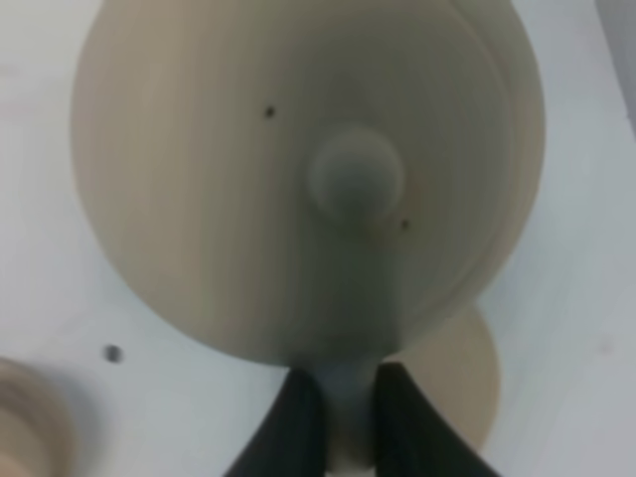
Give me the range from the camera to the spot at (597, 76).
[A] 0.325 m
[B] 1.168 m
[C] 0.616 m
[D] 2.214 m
A

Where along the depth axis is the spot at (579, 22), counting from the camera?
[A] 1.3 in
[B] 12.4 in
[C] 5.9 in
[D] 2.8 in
B

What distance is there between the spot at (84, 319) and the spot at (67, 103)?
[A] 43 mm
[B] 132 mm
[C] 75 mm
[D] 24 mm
C

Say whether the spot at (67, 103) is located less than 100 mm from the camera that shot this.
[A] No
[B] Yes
A

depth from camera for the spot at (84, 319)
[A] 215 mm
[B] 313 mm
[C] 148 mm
A

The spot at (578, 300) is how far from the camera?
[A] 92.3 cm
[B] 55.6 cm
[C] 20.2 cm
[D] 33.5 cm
D

